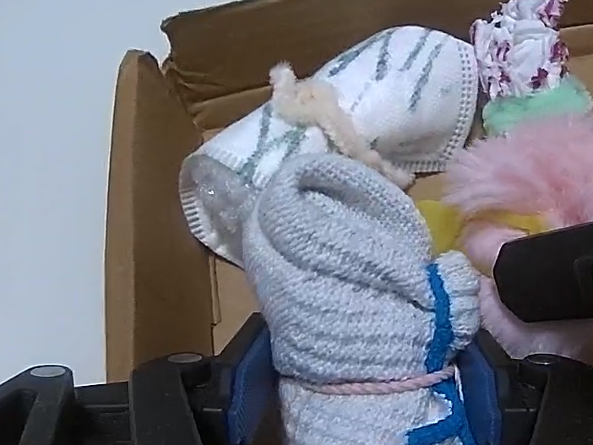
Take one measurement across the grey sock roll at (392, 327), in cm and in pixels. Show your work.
Actual size ≈ 4.5 cm
Opposite edges: (270, 333), (478, 323)
Size in the image = √((478 - 270)² + (333 - 323)²) = 208 px
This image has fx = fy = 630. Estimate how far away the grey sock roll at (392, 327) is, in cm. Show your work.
Depth = focal length · actual size / size in the image = 630 · 4.5 / 208 = 13.6 cm
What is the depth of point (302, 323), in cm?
13.1
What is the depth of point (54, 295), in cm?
19.3
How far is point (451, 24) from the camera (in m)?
0.199
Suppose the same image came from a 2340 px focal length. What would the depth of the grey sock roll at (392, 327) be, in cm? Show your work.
Depth = focal length · actual size / size in the image = 2340 · 4.5 / 208 = 50.6 cm
